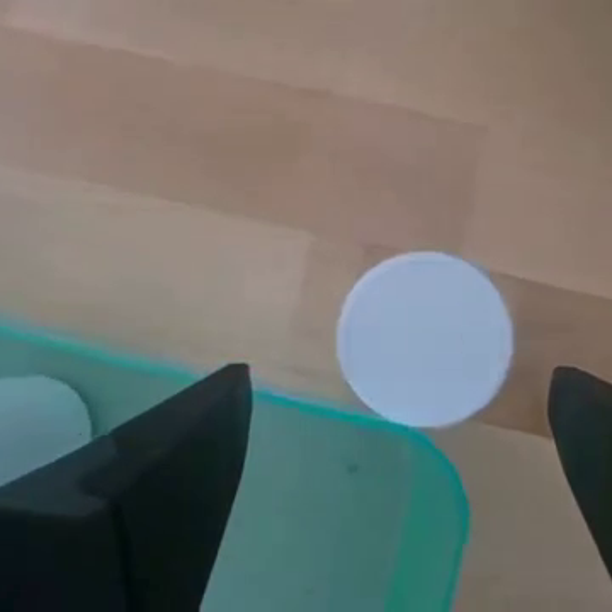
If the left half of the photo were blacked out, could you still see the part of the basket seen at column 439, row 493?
yes
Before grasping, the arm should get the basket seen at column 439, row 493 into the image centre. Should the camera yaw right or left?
right
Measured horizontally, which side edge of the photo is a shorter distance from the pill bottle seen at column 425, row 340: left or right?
right
